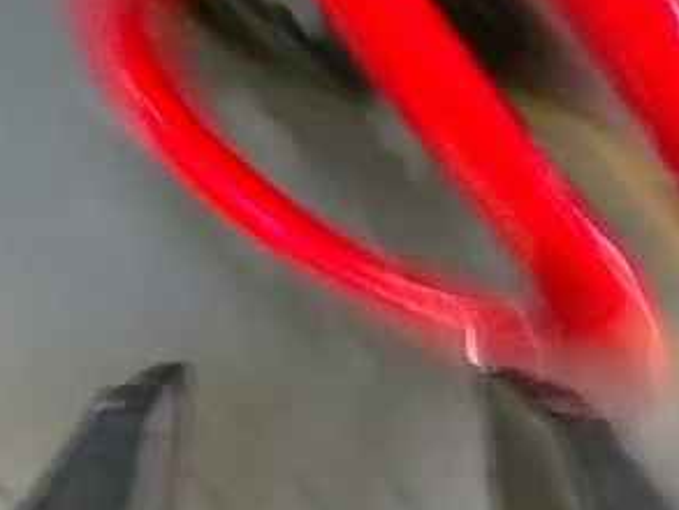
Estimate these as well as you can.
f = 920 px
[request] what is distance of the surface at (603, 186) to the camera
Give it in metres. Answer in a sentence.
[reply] Measured from the camera, the surface at (603, 186) is 0.176 metres away.
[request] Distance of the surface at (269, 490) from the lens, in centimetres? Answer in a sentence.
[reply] The depth of the surface at (269, 490) is 21.1 centimetres.
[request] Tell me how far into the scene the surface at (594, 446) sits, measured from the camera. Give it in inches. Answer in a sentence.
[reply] The surface at (594, 446) has a depth from the camera of 4.4 inches.
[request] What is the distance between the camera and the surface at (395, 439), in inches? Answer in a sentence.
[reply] Measured from the camera, the surface at (395, 439) is 8.2 inches away.
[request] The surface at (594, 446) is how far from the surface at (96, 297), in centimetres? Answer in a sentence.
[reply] Measured point to point, the surface at (96, 297) and the surface at (594, 446) are 9.8 centimetres apart.
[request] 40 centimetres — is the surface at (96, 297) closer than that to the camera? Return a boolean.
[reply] True
